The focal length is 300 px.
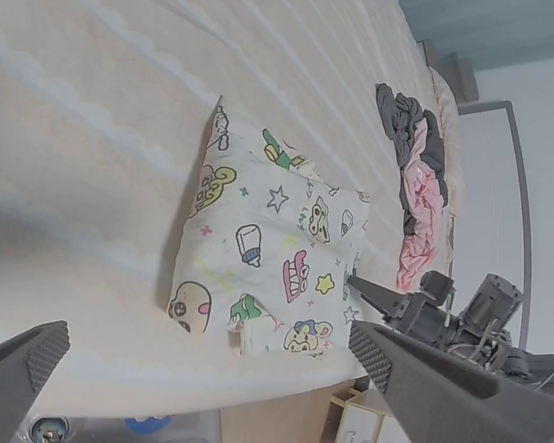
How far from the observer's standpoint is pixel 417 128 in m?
0.760

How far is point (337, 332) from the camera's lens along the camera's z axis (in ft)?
1.137

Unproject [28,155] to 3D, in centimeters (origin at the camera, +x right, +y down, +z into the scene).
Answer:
(-14.2, -3.6, 13.3)

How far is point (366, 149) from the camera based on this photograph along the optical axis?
22.56 inches

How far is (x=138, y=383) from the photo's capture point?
196 mm

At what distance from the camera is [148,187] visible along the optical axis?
0.667ft

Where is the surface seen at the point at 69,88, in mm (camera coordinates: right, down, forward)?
(-132, -85, 151)

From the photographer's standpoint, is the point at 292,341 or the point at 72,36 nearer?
the point at 72,36

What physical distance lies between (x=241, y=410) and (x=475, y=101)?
217.7 cm

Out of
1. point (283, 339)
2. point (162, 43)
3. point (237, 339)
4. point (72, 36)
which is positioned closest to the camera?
point (72, 36)

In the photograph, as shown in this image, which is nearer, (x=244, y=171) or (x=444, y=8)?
(x=244, y=171)

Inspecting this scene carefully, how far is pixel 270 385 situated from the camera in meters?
0.332

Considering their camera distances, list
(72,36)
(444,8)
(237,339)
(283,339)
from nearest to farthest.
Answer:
(72,36) < (237,339) < (283,339) < (444,8)

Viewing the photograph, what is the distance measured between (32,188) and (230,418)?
1014 mm

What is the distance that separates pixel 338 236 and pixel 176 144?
8.67 inches

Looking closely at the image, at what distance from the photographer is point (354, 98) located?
53.8 centimetres

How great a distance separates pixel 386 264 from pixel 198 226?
561mm

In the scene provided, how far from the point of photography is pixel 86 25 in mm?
155

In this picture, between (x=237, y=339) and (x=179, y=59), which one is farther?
(x=237, y=339)

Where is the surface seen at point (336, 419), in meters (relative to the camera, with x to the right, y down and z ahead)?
(0.355, 1.050, 1.492)

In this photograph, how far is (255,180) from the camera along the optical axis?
0.770 ft

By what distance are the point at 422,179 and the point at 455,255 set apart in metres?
1.092

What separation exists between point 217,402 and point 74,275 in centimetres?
19.3
